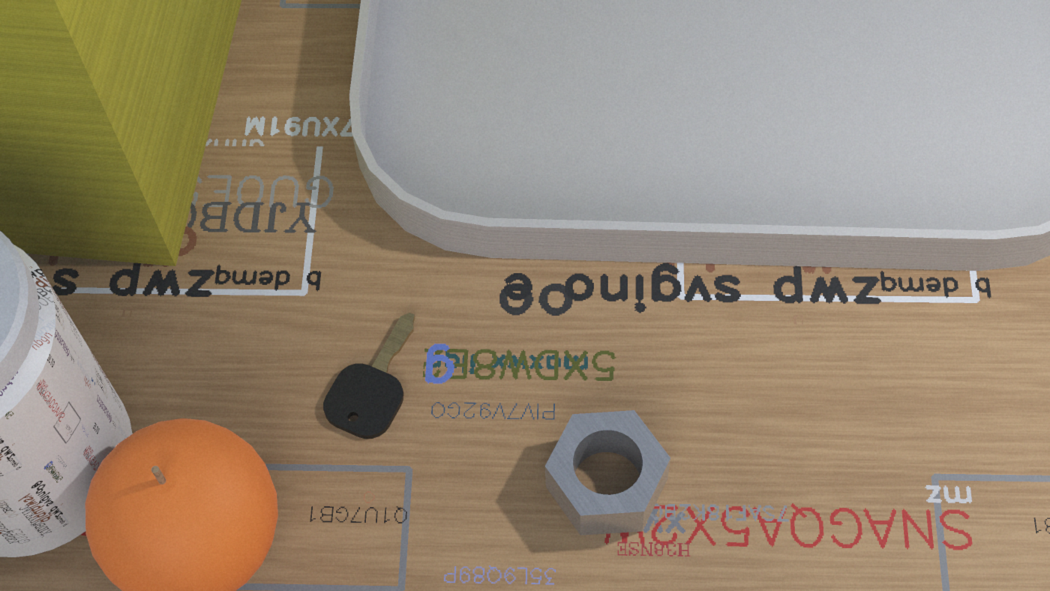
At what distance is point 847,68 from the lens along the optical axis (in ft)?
2.147

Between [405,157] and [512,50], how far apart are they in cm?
6.8

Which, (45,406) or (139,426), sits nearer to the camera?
(45,406)

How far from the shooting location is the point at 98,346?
606 millimetres

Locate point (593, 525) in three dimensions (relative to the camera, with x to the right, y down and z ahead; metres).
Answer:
(0.024, 0.081, 0.556)

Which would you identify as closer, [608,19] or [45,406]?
[45,406]

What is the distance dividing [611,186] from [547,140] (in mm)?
34

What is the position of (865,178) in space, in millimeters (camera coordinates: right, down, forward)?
(136, -47, 629)

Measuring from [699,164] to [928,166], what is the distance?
91 mm

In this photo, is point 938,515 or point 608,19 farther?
point 608,19

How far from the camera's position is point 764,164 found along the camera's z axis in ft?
2.078

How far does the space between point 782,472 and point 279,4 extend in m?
0.297

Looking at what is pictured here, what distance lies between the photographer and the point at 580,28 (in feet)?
2.193

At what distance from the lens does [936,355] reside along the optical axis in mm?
594

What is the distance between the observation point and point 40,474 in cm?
51.7

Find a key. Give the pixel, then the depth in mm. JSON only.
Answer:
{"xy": [369, 389], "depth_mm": 591}

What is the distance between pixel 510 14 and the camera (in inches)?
26.49

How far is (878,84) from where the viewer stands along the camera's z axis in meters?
0.650
